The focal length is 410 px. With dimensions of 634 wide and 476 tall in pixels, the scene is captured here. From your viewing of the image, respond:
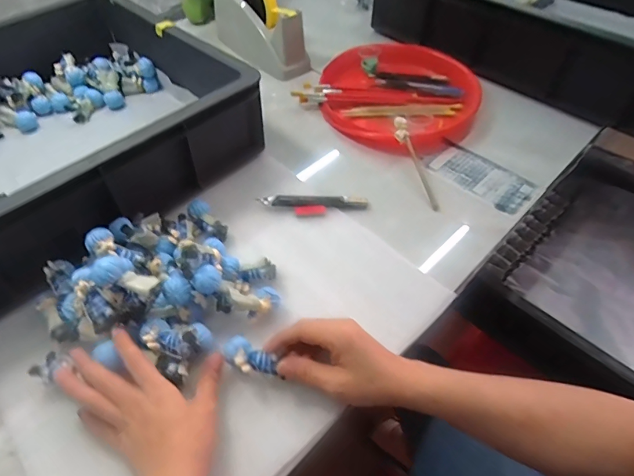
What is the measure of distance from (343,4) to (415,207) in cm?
62.2

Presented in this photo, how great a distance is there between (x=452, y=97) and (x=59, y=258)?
23.98 inches

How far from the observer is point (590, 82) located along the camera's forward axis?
0.70m

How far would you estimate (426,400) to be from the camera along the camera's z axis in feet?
1.15

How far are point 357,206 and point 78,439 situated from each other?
1.271 feet

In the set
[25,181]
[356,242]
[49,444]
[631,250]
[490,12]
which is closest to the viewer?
[49,444]

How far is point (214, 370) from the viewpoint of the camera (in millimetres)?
373

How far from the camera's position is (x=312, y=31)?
979 mm

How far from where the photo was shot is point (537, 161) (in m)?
0.63

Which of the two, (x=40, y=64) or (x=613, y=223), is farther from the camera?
(x=613, y=223)

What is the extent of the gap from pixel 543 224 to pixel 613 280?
0.462 feet

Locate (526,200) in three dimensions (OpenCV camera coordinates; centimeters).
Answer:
(27.4, -4.9, 55.8)

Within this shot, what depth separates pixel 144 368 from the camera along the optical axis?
13.68 inches

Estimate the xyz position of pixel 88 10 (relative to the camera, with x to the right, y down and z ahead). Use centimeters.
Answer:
(-39.6, -39.4, 69.2)

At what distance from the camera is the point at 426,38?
0.80 meters

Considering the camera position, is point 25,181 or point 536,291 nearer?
point 25,181

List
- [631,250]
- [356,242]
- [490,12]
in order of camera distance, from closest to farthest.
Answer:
[356,242]
[490,12]
[631,250]

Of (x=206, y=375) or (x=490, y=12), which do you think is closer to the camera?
(x=206, y=375)

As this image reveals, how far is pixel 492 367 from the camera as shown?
761mm

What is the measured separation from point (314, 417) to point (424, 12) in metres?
0.73

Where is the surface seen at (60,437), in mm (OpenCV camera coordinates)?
(-225, 174, 348)

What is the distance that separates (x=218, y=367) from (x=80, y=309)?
14.3 cm

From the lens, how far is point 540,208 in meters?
0.81
